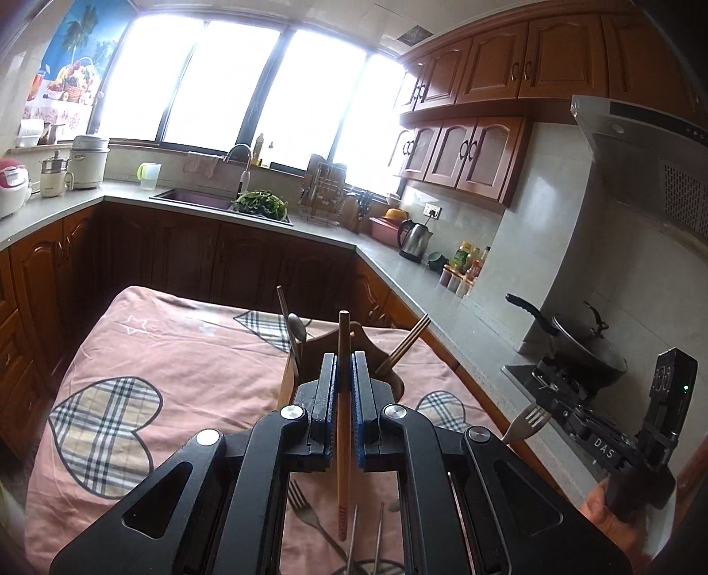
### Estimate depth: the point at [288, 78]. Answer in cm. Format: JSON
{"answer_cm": 156.8}

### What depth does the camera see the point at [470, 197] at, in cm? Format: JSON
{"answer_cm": 116.6}

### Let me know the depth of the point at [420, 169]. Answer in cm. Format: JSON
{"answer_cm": 145.7}

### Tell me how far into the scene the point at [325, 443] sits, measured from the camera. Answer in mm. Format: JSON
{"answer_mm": 69}

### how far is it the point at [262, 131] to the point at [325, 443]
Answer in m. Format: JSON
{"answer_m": 2.108}

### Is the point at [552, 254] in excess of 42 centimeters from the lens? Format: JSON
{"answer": true}

